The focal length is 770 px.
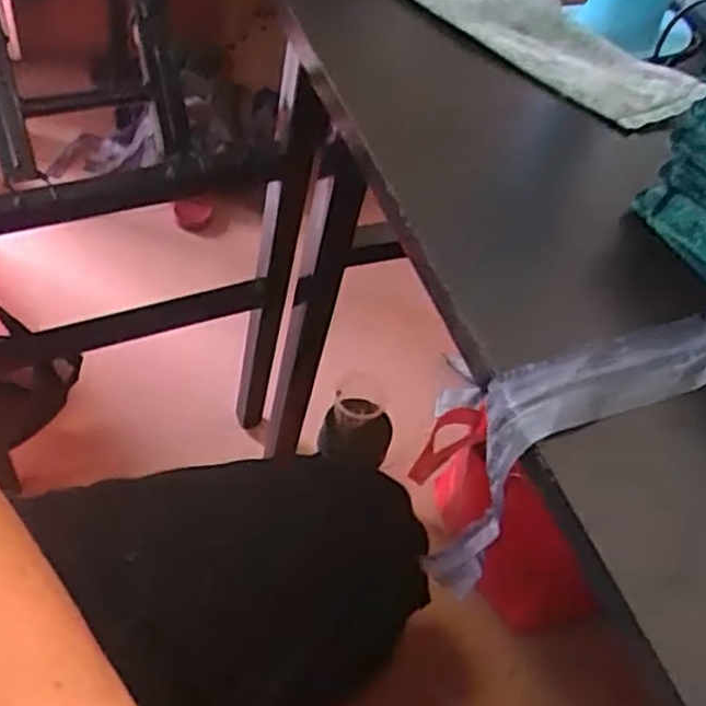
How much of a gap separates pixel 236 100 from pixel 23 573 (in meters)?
1.232

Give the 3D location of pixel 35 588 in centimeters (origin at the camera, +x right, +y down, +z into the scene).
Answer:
(-10.9, 8.1, 24.9)

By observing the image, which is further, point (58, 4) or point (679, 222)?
point (58, 4)

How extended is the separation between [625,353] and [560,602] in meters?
0.691

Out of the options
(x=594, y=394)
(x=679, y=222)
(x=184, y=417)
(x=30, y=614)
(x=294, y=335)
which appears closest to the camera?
(x=30, y=614)

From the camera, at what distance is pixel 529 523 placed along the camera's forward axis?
887 mm

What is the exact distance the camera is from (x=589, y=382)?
11.65 inches

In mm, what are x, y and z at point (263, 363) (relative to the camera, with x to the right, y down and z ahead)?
(-121, 15, 1002)

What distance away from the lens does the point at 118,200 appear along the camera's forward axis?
667mm

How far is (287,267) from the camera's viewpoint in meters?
0.886

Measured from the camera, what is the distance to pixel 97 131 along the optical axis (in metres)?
1.467

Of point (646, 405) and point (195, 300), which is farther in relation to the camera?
point (195, 300)

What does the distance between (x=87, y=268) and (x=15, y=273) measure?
124 millimetres

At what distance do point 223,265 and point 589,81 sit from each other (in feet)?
3.479

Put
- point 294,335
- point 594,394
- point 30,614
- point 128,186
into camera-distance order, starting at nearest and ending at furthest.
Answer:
1. point 30,614
2. point 594,394
3. point 128,186
4. point 294,335

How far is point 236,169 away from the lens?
0.699 metres

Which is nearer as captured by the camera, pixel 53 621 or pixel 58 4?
pixel 53 621

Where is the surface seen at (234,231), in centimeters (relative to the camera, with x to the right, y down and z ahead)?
(-22.0, -22.0, 139.6)

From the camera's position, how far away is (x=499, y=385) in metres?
0.295

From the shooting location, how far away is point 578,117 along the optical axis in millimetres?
421

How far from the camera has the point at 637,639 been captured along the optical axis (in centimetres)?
89.6

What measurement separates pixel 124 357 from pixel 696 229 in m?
0.837

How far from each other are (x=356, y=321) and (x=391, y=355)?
8.3 centimetres
